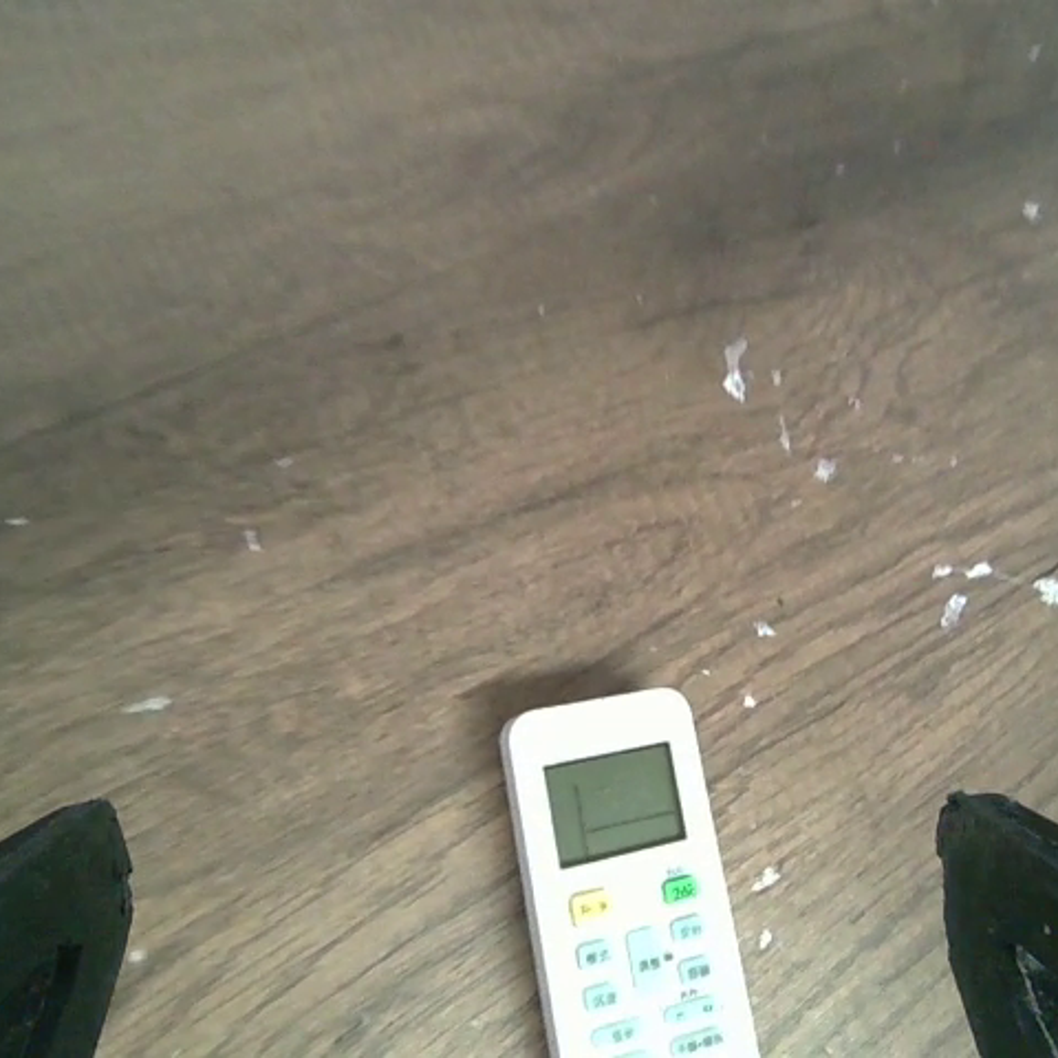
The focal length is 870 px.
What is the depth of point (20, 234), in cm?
23.6
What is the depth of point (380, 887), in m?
0.22
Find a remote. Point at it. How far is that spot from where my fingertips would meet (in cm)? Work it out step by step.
Where the fingertips would meet: at (530, 851), depth ~ 9.5 cm
Remote: at (640, 975), depth ~ 22.2 cm
Ahead = object depth - fingertip depth = 22.2 - 9.5 = 12.7 cm
Right of the fingertips ~ 2.9 cm
Down from the fingertips ~ 7.9 cm
Distance = sqrt(ahead**2 + right**2 + down**2) = sqrt(12.7**2 + 2.9**2 + 7.9**2) = 15.2 cm
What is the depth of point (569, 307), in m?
0.28
